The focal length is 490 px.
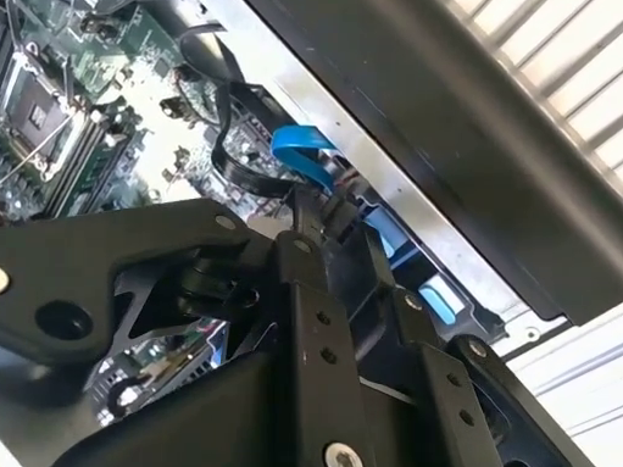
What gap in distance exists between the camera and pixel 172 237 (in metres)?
0.099

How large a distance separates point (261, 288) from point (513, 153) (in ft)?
0.264

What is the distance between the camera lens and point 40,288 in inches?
2.86

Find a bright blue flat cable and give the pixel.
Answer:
(289, 142)

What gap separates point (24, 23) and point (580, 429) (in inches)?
20.15

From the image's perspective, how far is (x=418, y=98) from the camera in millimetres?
139

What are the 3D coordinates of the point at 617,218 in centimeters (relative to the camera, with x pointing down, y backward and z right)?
(-0.4, -13.5, 8.7)

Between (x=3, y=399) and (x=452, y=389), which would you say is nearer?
(x=3, y=399)

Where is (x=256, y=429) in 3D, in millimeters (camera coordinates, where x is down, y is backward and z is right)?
(30, -72, -8)

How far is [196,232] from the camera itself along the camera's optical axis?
0.105 metres

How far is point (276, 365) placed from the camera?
85 millimetres

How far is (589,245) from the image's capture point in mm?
136

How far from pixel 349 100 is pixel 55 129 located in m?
0.341

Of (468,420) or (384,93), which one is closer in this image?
(468,420)

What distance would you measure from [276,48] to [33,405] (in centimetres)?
12.0

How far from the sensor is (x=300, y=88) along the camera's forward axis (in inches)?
5.99

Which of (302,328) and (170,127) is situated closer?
(302,328)

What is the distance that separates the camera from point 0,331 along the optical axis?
0.064 meters
